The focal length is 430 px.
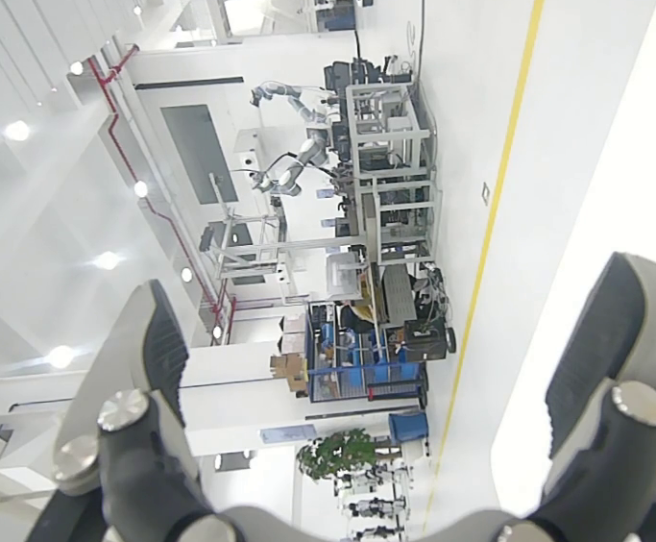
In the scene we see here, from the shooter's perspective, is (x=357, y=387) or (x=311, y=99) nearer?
(x=311, y=99)

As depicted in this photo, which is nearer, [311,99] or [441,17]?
[441,17]

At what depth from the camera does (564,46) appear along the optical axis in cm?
160.6

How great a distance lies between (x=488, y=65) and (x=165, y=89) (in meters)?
5.799

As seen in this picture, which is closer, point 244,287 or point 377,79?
point 377,79

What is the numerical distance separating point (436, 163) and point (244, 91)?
3958 mm

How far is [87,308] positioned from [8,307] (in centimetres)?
105.7

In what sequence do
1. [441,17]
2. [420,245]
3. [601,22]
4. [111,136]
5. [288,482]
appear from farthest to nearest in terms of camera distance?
[288,482] → [111,136] → [420,245] → [441,17] → [601,22]

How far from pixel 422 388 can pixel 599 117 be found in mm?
4663

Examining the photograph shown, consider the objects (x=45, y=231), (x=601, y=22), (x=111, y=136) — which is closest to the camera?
(x=601, y=22)

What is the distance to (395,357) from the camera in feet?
17.250

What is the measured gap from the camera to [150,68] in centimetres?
670.9

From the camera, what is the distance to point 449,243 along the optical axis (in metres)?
3.821

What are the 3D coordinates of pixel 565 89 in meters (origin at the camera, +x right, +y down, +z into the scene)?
(0.992, -0.755, 1.640)

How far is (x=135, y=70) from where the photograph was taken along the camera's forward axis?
22.110 feet

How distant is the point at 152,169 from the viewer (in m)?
7.054

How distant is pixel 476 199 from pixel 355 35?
4675 mm

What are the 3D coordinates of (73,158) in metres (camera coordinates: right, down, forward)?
(-2.995, -1.372, 5.407)

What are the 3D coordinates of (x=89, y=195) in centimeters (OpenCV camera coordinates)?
(-321.5, -106.0, 620.3)

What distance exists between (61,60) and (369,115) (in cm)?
333.2

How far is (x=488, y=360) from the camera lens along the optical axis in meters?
2.984

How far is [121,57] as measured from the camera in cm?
643.9

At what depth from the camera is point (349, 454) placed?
5925mm
